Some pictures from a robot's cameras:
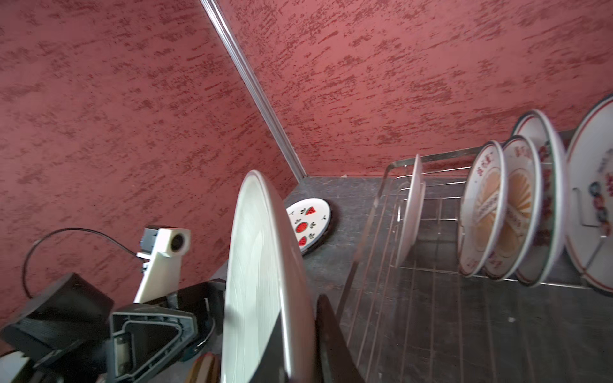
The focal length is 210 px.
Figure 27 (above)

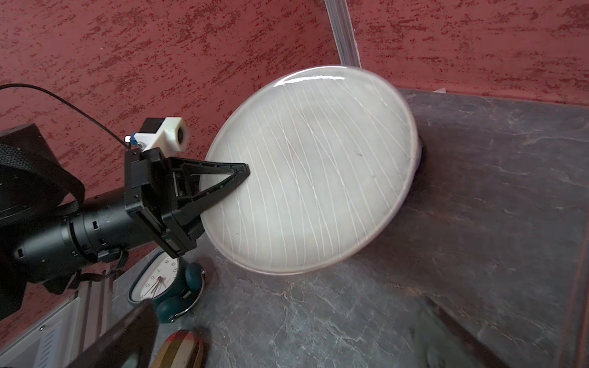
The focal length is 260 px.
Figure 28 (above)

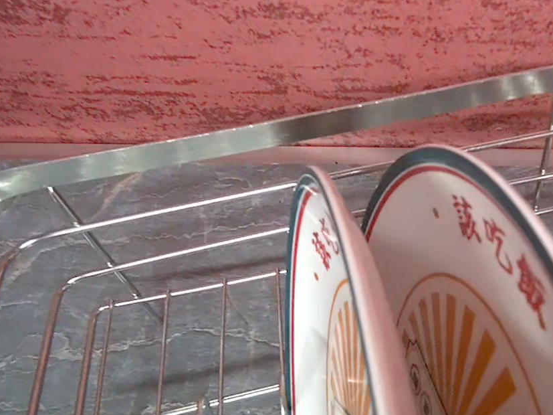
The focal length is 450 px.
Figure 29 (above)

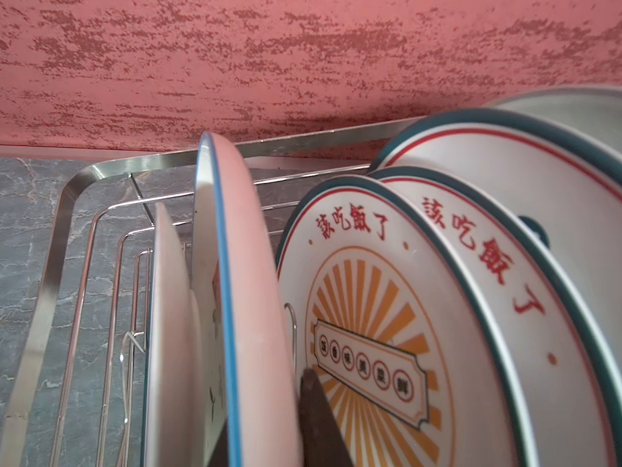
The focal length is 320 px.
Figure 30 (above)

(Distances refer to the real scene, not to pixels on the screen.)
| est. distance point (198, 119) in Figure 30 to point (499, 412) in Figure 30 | 322 mm |
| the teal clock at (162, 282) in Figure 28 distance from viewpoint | 382 mm |
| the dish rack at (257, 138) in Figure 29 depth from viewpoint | 213 mm |
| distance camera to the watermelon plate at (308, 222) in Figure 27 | 618 mm |
